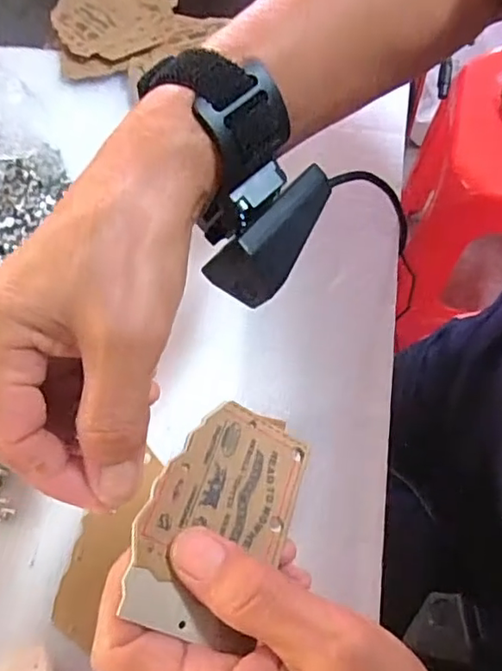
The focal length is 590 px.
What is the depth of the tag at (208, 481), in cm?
21.8
